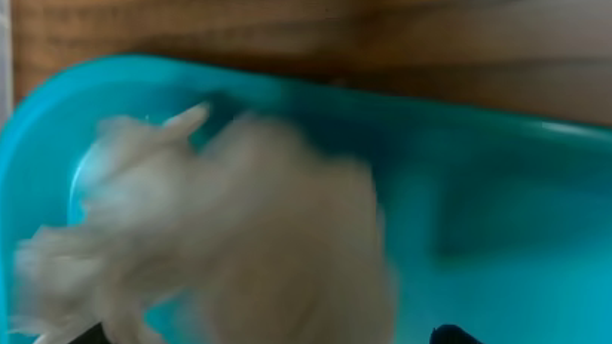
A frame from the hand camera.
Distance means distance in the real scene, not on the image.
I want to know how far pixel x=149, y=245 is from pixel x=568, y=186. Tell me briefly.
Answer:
About 88 millimeters, straight-line.
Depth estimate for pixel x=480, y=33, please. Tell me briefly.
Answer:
Close to 103 millimeters.
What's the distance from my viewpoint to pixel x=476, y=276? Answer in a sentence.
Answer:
That's 114 millimeters.
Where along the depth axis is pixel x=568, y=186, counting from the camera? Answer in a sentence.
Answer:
It's about 104 millimeters away.
